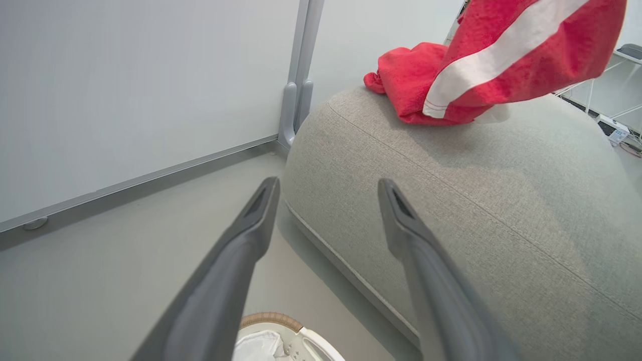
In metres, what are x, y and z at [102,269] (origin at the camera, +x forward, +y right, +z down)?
(0.414, -0.390, 0.174)

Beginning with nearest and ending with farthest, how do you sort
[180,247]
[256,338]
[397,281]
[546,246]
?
[546,246] → [256,338] → [397,281] → [180,247]

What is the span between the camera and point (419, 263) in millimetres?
71

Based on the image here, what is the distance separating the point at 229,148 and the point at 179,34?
0.952 ft

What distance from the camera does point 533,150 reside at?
0.351 meters

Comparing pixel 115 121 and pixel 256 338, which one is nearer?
pixel 256 338

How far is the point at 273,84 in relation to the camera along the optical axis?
2.029 feet

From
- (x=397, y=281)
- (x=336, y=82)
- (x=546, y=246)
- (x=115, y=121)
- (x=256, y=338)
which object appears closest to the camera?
(x=546, y=246)

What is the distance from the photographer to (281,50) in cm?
57.4

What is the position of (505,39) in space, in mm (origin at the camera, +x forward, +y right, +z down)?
(236, 183, -132)

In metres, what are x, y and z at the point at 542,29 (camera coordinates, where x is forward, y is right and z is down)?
(0.216, 0.207, -0.133)

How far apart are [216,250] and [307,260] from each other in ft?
1.607

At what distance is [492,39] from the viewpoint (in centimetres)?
24.7

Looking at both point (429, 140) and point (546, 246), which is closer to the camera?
point (546, 246)

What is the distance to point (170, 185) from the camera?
585 mm

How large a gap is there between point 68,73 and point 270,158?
48.8cm

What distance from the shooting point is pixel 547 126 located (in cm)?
41.1

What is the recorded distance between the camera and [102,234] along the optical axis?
0.457 metres

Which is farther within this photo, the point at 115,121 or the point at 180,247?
the point at 180,247

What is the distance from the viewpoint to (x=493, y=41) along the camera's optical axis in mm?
247

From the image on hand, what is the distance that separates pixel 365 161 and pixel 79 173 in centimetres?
49.3

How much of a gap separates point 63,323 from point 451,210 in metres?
0.584

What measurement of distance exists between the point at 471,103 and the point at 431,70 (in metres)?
0.086
